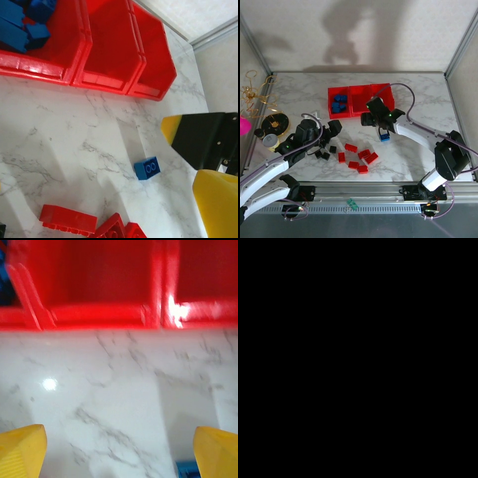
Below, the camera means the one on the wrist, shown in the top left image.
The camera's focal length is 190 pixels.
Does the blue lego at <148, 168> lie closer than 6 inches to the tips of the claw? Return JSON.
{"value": false}
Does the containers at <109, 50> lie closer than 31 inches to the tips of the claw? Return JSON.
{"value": true}
